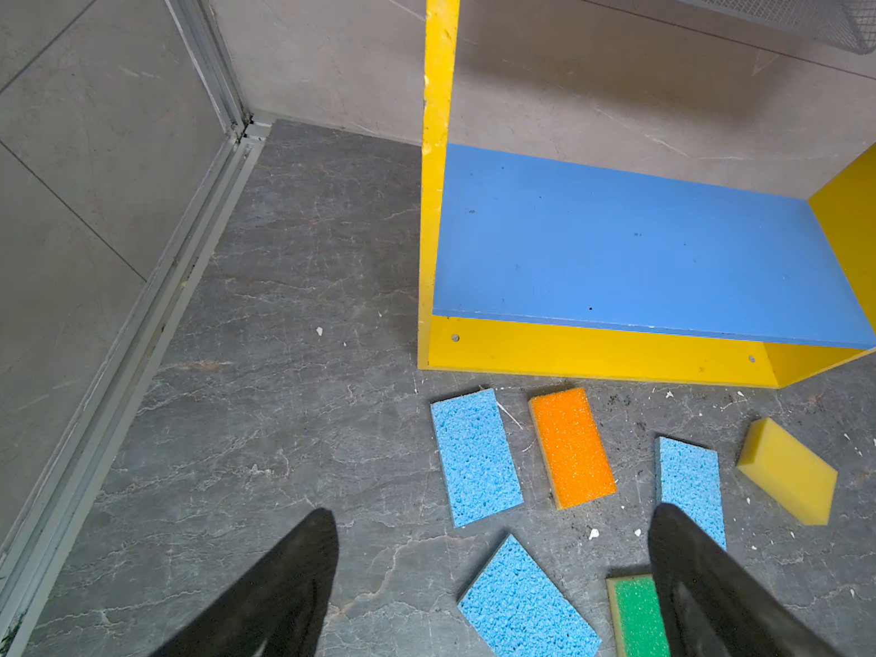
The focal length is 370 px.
Trimming the image upward from its lower edge, which of the light blue sponge @ (688, 466) or the scourer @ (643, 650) is the last to be trimmed off?
the light blue sponge

Suppose the orange sponge @ (576, 459) moved straight down the image without any sideways drift. Would it end up in the left half of the frame?
no

If the photo were flipped upside down, which of the light blue sponge @ (688, 466) or the scourer would end up nearer the bottom edge?
the light blue sponge

If this photo were mirrored left to right, would the orange sponge @ (576, 459) end up on the right half?
no

Would the scourer mostly fit inside a crop of the image's right half?
yes

